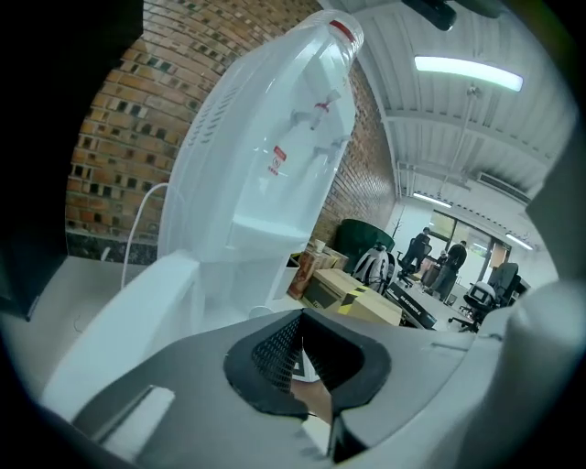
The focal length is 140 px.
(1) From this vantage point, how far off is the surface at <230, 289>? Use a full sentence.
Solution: The range from the camera to the surface at <230, 289> is 18.7 inches.
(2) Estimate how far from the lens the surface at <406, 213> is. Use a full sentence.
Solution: In camera coordinates, the surface at <406, 213> has a depth of 148.7 inches.
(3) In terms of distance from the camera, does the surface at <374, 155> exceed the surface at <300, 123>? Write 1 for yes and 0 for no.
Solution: 1
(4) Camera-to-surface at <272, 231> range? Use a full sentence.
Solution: Relative to the camera, the surface at <272, 231> sits at a depth of 8.0 inches.
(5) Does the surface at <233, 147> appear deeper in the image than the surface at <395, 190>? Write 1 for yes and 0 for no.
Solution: 0
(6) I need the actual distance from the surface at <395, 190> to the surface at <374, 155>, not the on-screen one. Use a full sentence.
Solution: The estimated distance from the surface at <374, 155> to the surface at <395, 190> is 98.0 inches.
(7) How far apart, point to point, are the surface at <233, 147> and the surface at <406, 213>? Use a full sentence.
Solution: The segment joining the surface at <233, 147> and the surface at <406, 213> has a length of 206.0 inches.
